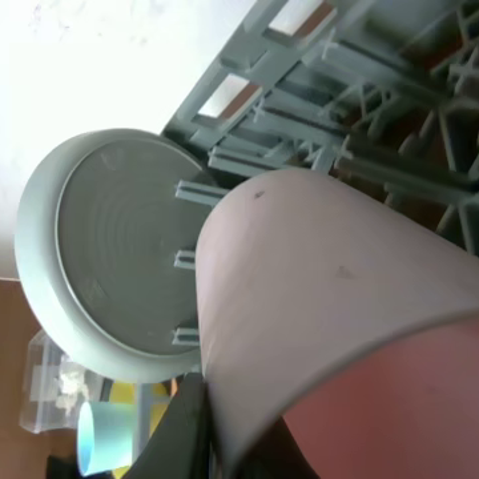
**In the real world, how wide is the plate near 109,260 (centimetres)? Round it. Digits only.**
10

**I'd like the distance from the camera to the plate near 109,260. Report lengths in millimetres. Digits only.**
268

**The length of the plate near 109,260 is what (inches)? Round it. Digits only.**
6

